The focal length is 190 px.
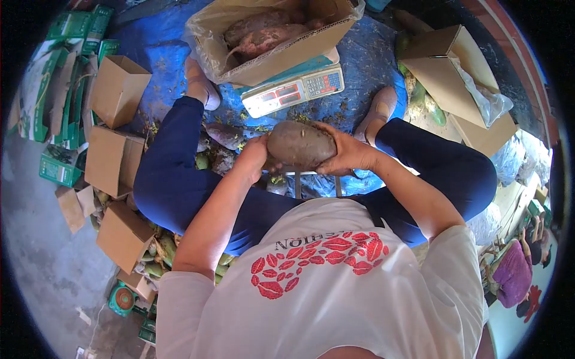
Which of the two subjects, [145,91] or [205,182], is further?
[145,91]

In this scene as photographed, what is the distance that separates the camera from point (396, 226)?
1.095ft

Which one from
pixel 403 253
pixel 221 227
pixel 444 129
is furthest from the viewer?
pixel 444 129

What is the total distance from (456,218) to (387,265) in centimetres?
20.4

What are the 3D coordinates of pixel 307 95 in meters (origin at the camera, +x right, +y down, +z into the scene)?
(0.076, -0.285, 0.530)

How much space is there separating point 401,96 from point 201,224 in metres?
0.71

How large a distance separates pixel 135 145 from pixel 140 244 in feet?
1.42

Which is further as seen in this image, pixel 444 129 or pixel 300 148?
pixel 444 129

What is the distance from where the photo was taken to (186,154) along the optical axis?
0.36 m

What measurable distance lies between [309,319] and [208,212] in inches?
8.87

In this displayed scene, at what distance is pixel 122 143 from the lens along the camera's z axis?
0.47 m

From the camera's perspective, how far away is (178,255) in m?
0.27

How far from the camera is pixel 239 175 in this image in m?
0.31

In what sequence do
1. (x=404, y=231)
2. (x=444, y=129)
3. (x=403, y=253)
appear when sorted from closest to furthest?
(x=403, y=253), (x=404, y=231), (x=444, y=129)

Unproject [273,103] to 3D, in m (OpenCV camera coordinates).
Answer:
(-0.028, -0.262, 0.539)

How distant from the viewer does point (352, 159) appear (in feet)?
0.99

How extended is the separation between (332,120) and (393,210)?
368mm

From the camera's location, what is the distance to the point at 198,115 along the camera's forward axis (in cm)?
44.7

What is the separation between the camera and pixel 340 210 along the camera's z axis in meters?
0.31

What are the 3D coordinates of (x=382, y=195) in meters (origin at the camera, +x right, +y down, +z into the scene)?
(0.241, 0.023, 0.400)

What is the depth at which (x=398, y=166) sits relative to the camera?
10.81 inches

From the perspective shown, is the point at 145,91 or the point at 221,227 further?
the point at 145,91

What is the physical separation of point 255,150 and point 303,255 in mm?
198
